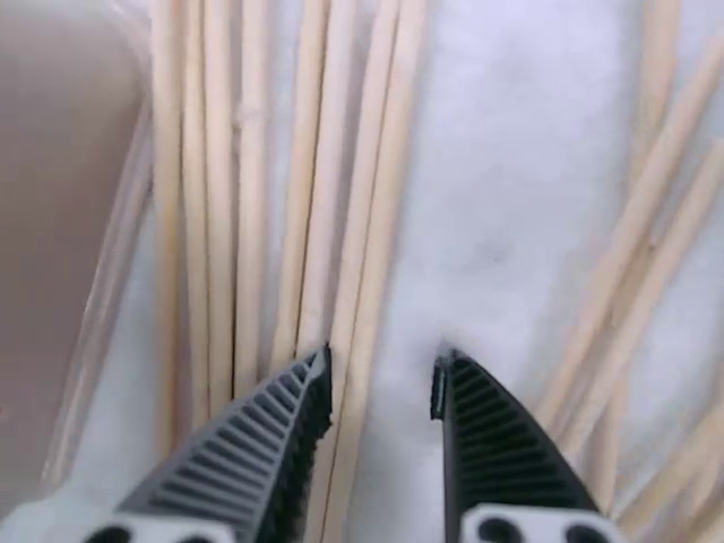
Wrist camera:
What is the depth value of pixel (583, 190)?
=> 11.1 cm
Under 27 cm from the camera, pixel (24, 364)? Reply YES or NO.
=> YES
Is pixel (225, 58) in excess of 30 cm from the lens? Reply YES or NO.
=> NO
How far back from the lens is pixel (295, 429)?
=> 10.1 cm
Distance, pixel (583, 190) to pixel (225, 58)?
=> 8.1 cm
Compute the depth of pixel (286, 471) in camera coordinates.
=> 9.2 cm
